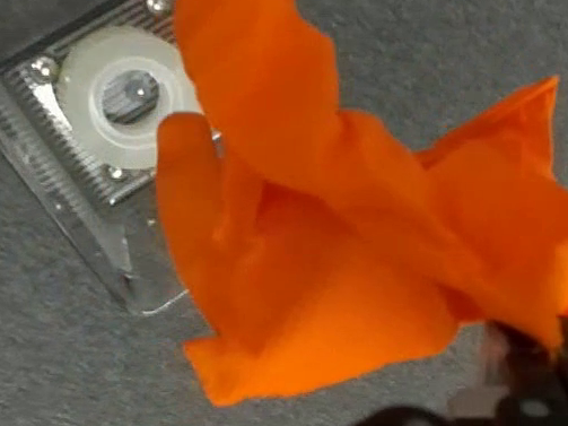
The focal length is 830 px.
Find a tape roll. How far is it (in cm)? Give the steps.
Location: (119, 51)
Endpoints: (81, 147), (165, 42)
Span in pixels = sqrt((165 - 81)**2 + (147 - 42)**2) = 134 px
Physical span ~ 5.4 cm
Distance from the camera = focal length * physical span / span in pixels = 830 * 5.4 / 134 = 33.4 cm
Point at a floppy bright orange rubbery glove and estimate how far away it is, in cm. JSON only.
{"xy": [340, 285], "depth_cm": 16.2}
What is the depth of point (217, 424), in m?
0.43
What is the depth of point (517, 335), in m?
0.16
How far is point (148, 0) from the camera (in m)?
0.32
